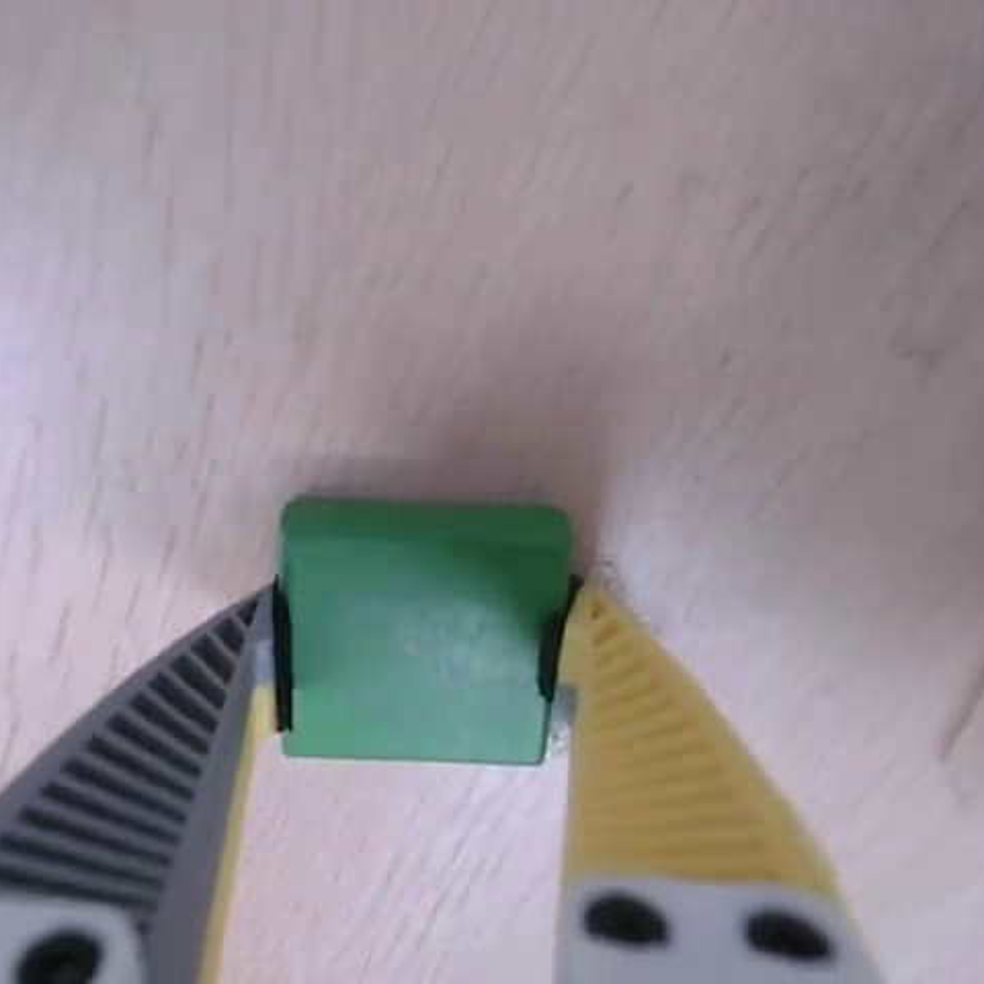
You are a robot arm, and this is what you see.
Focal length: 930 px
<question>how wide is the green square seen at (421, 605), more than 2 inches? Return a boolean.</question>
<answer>False</answer>
